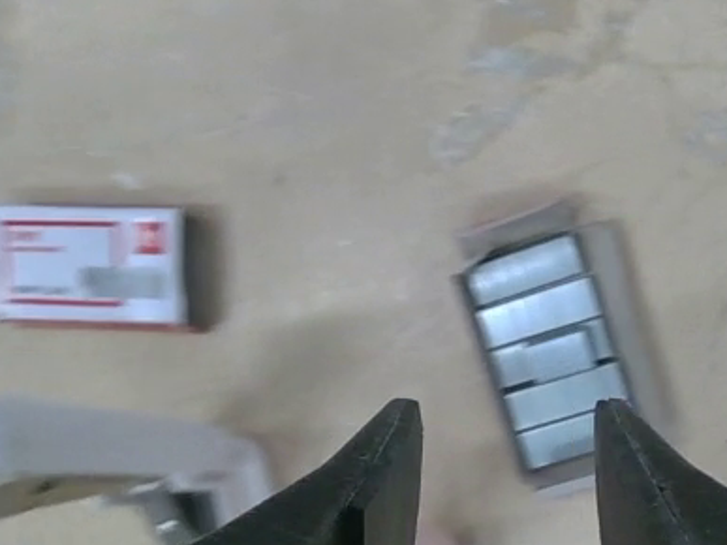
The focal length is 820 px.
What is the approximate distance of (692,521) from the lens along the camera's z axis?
82 millimetres

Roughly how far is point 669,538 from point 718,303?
17.0 cm

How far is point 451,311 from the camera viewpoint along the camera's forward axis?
25.7cm

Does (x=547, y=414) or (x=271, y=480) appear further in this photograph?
(x=271, y=480)

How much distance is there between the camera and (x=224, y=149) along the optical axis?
0.28m

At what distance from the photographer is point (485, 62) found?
0.25m

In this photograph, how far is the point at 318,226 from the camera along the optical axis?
0.27m

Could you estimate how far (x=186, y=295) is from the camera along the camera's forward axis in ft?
0.90

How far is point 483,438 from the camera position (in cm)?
25.5

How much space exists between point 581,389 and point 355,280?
0.261 feet

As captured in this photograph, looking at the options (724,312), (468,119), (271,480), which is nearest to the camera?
(724,312)

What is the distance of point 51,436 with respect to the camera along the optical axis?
19.0 cm

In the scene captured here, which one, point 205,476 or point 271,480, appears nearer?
point 205,476

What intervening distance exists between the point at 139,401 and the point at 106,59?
4.46 inches

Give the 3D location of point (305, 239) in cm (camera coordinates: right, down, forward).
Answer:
(-1.7, -1.0, 27.1)

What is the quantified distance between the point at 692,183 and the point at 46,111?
0.21 metres

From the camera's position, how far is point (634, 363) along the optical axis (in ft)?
0.77

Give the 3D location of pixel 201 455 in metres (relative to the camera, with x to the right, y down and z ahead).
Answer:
(-0.045, 0.053, 0.242)

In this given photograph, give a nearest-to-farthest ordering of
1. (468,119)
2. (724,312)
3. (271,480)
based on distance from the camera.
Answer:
(724,312) < (468,119) < (271,480)

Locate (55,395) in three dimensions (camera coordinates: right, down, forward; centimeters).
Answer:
(-10.4, 4.3, 30.3)

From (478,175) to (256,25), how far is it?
85 mm

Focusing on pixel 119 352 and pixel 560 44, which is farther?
pixel 119 352

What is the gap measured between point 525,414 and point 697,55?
11.8cm
